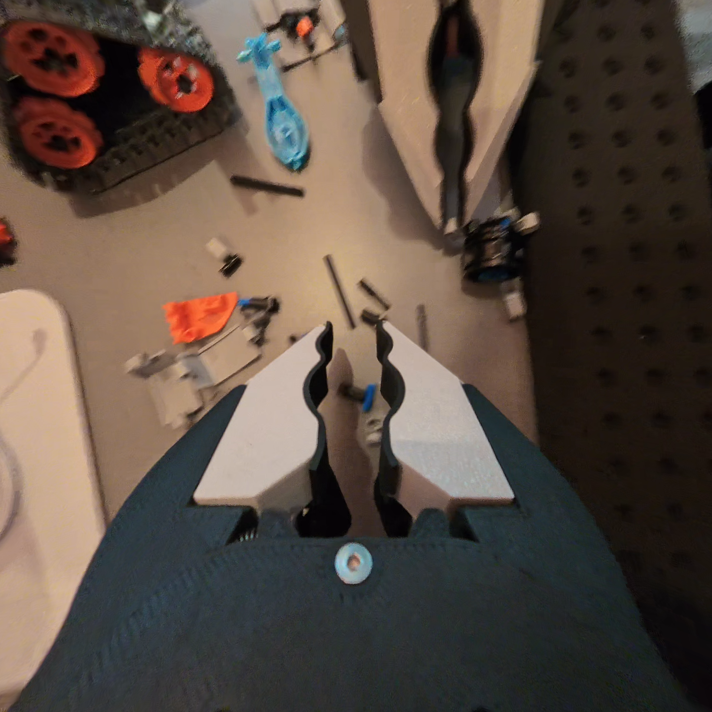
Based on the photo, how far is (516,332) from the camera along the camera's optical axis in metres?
0.18

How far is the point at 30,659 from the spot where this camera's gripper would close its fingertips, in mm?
263

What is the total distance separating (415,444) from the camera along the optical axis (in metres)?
0.07

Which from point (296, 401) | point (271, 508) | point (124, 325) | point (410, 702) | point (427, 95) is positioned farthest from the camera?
point (124, 325)

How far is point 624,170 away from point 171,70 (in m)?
0.26

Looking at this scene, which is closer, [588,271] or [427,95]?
[427,95]

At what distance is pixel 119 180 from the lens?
0.19m

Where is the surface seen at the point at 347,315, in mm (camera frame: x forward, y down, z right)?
(181, -25, -5)

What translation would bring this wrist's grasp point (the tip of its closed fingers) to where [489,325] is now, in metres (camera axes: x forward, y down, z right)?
(0.025, -0.003, 0.079)

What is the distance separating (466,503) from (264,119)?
0.24 metres

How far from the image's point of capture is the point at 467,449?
0.240 ft

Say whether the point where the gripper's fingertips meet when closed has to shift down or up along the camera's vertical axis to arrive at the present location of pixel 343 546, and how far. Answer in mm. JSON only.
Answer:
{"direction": "down", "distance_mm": 48}

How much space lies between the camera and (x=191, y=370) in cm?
16.2

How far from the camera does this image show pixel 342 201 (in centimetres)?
18.8

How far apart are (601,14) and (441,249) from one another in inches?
6.11

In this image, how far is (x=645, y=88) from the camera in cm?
16.4

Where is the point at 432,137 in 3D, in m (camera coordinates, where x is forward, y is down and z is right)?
(0.136, -0.100, 0.035)

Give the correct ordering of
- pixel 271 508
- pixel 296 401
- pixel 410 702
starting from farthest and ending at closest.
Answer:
pixel 296 401, pixel 271 508, pixel 410 702

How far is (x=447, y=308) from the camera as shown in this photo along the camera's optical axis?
7.05 inches

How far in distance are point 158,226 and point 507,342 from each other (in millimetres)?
229

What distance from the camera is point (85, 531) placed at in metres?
0.17

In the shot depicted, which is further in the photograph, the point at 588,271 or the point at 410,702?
the point at 588,271

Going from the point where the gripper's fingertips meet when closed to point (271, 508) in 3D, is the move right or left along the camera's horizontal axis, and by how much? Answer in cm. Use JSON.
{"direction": "left", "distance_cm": 1.8}

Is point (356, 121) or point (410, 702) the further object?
point (356, 121)

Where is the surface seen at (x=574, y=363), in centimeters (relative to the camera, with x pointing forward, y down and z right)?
(15.4, 0.4, 11.2)

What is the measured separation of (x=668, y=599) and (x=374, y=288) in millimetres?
211

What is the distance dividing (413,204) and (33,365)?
254 millimetres
